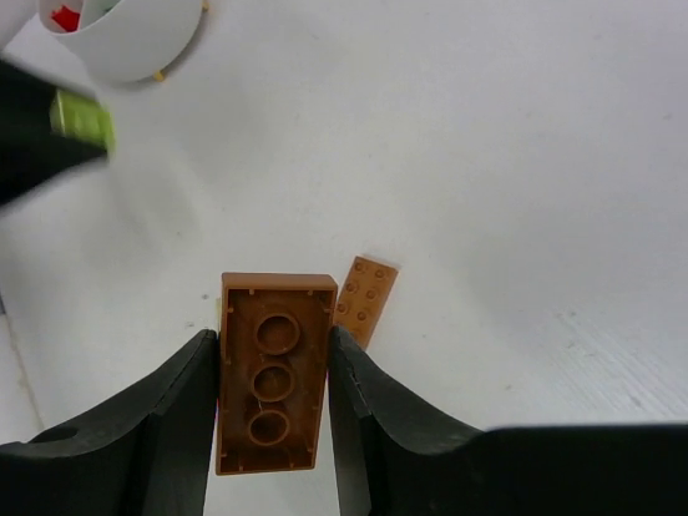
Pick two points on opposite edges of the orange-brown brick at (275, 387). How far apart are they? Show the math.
Physical size ≈ 6.2 cm
Edges: (273, 471), (279, 274)
Size in the image = sqrt((279 - 273)^2 + (471 - 274)^2) = 197 px
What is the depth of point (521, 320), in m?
0.31
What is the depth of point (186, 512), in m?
0.10
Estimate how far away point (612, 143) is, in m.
0.31
